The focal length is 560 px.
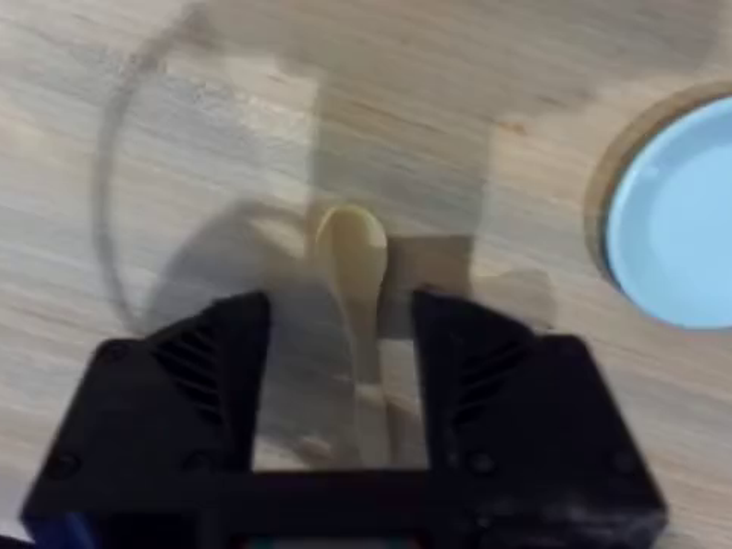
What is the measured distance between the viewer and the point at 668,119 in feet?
0.614

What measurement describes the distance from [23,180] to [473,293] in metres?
0.164

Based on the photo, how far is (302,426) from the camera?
9.02 inches

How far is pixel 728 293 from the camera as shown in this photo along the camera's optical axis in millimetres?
203

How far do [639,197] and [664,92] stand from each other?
0.112 feet

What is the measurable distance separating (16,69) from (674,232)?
0.737 feet

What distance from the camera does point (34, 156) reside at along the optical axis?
0.183 meters

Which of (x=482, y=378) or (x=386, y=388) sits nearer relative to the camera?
(x=482, y=378)

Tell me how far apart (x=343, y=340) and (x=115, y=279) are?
0.289ft

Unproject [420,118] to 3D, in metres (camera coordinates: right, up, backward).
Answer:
(0.018, 0.051, -0.184)

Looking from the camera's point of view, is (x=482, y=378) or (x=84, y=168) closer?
(x=482, y=378)

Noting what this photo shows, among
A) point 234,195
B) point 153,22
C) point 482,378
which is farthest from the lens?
point 234,195

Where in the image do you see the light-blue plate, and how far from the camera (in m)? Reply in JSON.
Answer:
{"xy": [715, 206], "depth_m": 0.193}

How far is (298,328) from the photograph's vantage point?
0.694 ft

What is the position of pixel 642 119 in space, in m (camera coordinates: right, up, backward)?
(0.090, 0.051, -0.187)

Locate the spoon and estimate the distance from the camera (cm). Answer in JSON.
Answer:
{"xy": [353, 275], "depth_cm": 19.9}

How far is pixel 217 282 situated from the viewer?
203mm

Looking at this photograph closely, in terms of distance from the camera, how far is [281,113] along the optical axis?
0.181 metres

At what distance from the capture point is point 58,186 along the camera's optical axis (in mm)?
187
